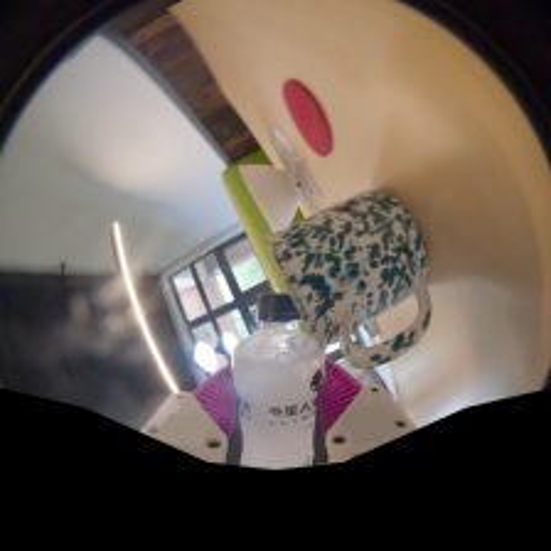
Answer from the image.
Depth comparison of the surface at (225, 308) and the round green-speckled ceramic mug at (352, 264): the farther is the surface at (225, 308).
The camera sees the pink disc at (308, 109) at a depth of 18.0 cm.
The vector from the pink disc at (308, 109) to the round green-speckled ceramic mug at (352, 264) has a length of 18.1 cm.
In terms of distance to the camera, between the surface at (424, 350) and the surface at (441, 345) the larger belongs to the surface at (424, 350).
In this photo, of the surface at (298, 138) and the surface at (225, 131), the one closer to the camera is the surface at (298, 138).
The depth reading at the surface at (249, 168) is 45.4 cm.
